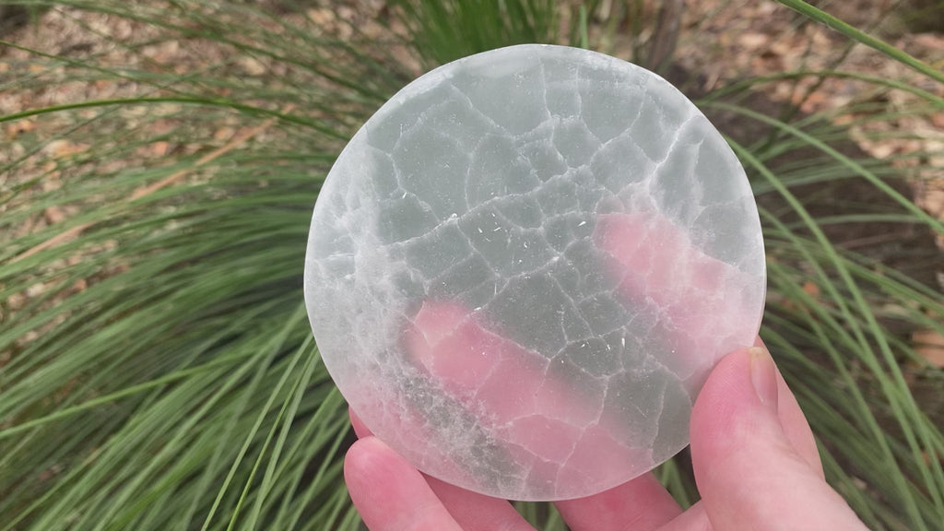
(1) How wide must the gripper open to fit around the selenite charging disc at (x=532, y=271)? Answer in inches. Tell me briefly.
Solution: Around 3.5 inches, I'd say.
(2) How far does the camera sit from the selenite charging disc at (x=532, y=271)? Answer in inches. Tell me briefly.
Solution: About 7.6 inches.
